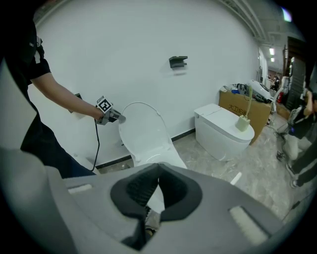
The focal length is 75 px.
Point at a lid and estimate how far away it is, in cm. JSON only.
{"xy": [140, 131], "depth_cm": 57.9}
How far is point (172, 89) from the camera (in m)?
0.796
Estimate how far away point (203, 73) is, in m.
0.785
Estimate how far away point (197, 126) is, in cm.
92.3
